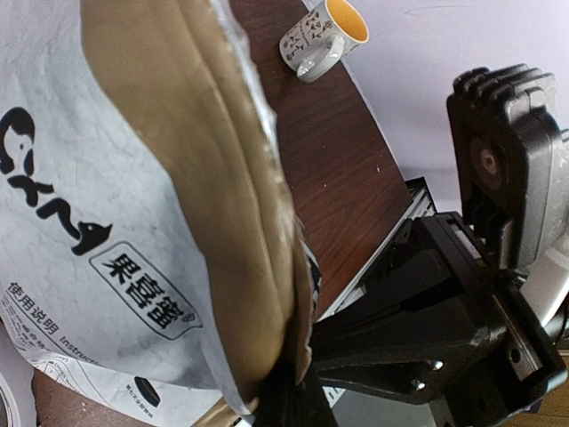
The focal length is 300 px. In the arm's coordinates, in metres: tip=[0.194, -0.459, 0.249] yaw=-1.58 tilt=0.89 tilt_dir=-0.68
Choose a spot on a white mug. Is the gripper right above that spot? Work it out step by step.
White mug: pixel (332, 28)
Going straight down, the gripper lands at: (155, 315)
Offset right in the image ≈ 0.143 m
Offset up in the image ≈ 0.359 m
Image right, in the arm's axes = (cos(yaw), sin(yaw)) = (cos(-1.58), sin(-1.58)) = (-0.009, -1.000)
Image up, in the arm's axes = (-sin(yaw), cos(yaw)) = (1.000, -0.009)
Move = offset right · image right + offset up · image up = 0.143 · (-0.009, -1.000) + 0.359 · (1.000, -0.009) = (0.358, -0.146) m
Target = tip + move = (0.194, -0.459) + (0.358, -0.146) = (0.552, -0.605) m
Distance to move = √(0.358² + (-0.146)²) = 0.387 m
Lined up (within 0.02 m)? 0.387 ≥ 0.02, so no
